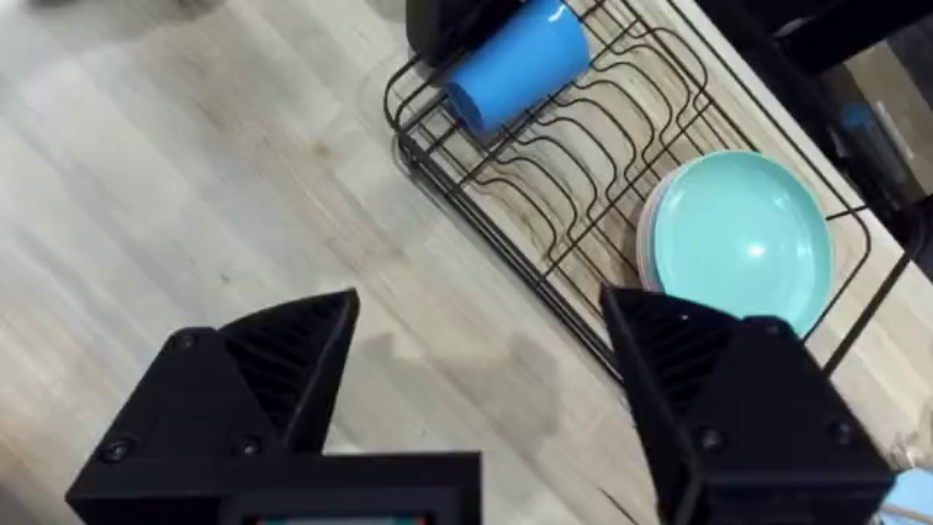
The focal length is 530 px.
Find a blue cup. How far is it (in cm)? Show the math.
Location: (532, 57)
Edges: (492, 37), (543, 95)
Span in the image = sqrt((543 - 492)^2 + (95 - 37)^2) = 77 px
Actual span: about 6.0 cm
Distance from the camera = focal length * actual span / span in the image = 530 * 6.0 / 77 = 41.3 cm
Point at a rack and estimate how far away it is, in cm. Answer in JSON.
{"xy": [545, 183], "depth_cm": 49.0}
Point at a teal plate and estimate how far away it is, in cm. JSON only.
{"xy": [744, 253], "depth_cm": 47.6}
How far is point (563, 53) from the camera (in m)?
0.42
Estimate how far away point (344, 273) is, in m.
0.44
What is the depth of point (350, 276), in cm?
44.3
